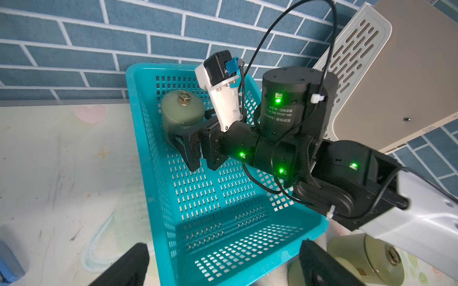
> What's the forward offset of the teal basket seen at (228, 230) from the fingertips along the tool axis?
14.9 centimeters along the approach axis.
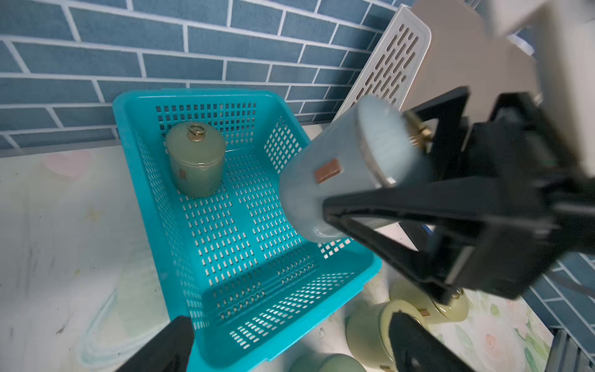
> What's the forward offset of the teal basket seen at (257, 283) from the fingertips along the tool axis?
17.2 centimeters along the approach axis.
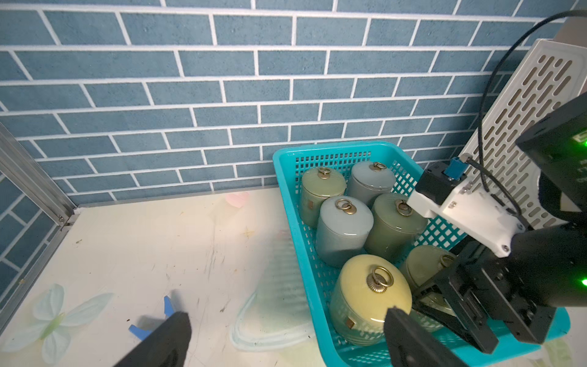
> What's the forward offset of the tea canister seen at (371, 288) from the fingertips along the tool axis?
9.6 centimeters along the approach axis.
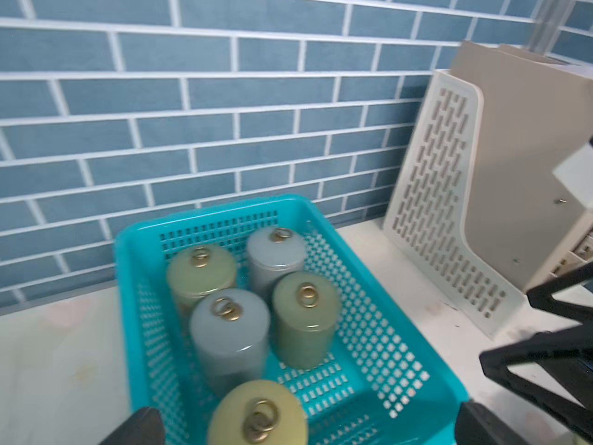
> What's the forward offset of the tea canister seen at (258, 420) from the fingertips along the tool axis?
9.4 centimeters along the approach axis.
